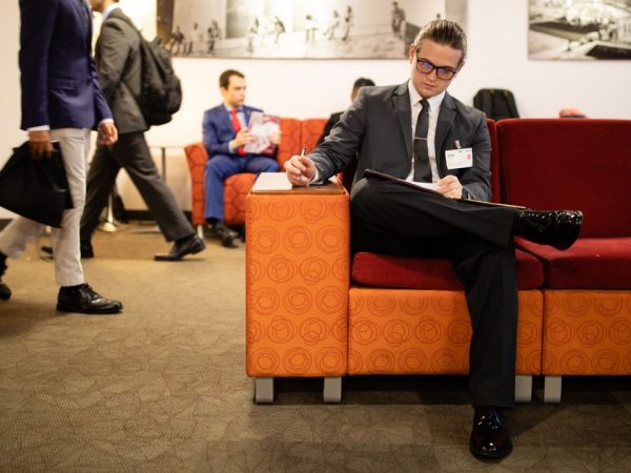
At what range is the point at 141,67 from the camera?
435 centimetres

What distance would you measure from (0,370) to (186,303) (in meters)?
1.09

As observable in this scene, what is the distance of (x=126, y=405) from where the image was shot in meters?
2.18

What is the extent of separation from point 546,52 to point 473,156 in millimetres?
4305

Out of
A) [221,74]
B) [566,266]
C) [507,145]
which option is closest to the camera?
[566,266]

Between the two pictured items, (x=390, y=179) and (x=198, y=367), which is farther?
(x=198, y=367)

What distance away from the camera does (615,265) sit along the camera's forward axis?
2.20 metres

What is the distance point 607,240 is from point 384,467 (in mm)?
1218

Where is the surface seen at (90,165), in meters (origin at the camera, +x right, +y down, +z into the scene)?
(-1.34, -0.42, 4.59)

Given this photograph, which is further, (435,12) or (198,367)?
(435,12)

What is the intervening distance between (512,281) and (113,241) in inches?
152

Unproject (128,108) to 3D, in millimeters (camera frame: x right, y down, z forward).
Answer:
(-1016, -695, 4183)

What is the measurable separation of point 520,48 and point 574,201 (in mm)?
4040

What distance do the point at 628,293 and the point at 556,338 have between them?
0.24m

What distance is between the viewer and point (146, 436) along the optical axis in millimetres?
1955

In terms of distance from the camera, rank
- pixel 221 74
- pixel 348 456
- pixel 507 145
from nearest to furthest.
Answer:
pixel 348 456
pixel 507 145
pixel 221 74

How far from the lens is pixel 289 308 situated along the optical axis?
217 cm

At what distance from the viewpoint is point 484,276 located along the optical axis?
80.4 inches

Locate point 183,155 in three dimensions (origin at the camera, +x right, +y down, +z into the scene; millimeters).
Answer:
(-1099, -679, 6420)

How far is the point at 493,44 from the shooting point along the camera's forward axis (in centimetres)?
635

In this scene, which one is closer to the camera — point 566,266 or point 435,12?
point 566,266

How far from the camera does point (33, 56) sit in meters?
2.83

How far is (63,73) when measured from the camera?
117 inches
